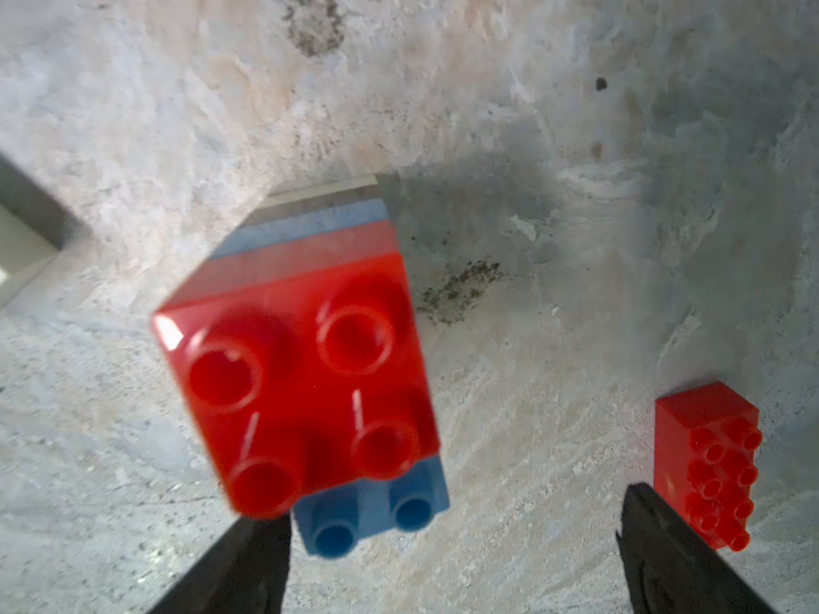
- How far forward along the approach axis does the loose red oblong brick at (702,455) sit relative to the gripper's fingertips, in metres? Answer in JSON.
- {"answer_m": 0.052}
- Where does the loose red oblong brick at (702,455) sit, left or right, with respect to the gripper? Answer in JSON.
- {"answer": "right"}
